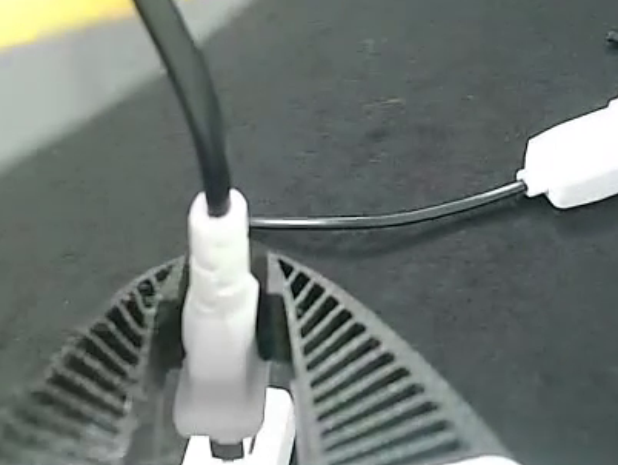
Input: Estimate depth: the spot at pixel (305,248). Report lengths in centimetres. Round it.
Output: 29 cm.
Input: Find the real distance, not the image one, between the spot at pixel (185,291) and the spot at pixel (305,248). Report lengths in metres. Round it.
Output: 0.16 m.
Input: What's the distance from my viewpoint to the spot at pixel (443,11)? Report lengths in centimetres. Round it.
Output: 37 cm.
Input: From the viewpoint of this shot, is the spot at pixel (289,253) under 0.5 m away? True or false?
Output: True.
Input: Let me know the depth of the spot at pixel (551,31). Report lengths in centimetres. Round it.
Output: 34 cm.
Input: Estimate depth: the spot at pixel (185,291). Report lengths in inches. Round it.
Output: 5 in.
